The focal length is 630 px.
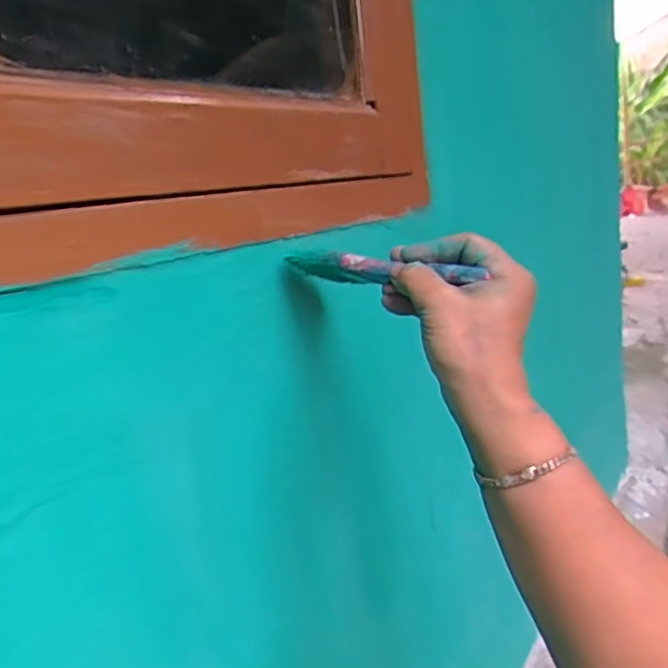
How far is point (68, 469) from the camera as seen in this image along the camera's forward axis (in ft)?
1.203

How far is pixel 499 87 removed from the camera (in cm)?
146.8

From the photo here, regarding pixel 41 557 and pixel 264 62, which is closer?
pixel 41 557

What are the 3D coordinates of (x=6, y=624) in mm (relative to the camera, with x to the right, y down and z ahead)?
(-176, 156, 337)

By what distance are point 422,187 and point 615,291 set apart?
1.005 m

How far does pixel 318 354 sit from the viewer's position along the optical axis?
0.548 metres

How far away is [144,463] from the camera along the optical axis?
1.337 feet

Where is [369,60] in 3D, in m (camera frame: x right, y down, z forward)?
(0.035, -0.274, 0.628)

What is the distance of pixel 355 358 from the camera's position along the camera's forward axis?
60.4 centimetres

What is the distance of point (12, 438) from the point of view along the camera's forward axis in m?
0.340

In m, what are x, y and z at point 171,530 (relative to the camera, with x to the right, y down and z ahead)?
(-0.110, 0.133, 0.424)

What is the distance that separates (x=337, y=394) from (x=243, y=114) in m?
0.246

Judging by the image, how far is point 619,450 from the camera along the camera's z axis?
1607mm

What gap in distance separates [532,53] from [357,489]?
1.154 m

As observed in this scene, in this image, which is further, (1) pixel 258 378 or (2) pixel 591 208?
(2) pixel 591 208

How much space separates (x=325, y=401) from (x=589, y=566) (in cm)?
26.8

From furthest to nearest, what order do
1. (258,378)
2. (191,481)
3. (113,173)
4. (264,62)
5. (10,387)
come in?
(264,62) > (258,378) > (191,481) > (113,173) > (10,387)

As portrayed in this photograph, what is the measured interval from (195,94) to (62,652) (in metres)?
0.364

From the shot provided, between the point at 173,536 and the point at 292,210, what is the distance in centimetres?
26.9

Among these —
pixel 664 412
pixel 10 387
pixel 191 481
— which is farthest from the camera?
pixel 664 412

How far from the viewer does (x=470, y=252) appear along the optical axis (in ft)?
1.299

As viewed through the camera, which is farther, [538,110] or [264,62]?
[538,110]

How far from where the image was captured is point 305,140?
53.7 cm
